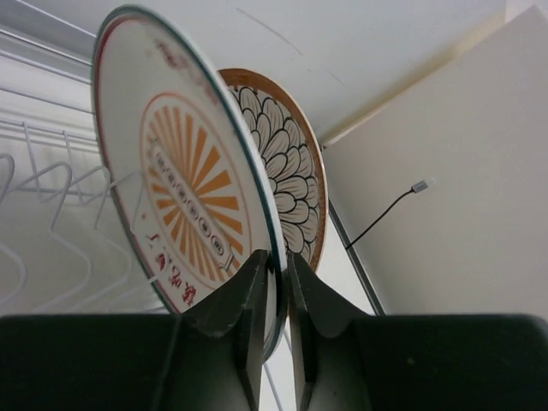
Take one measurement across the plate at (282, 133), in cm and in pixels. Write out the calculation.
Physical size ≈ 13.0 cm
Opposite edges: (255, 73), (322, 250)
Size in pixels = √((322 − 255)² + (250 − 73)²) = 189 px
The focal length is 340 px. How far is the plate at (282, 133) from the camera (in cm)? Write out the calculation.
Distance from the camera = focal length × physical size / size in pixels = 340 × 13.0 / 189 = 23.4 cm
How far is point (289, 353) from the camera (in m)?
0.414
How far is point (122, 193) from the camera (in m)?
0.247
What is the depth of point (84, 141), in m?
0.333
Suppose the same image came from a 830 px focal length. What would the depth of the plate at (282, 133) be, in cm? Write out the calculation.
Distance from the camera = focal length × physical size / size in pixels = 830 × 13.0 / 189 = 57.1 cm
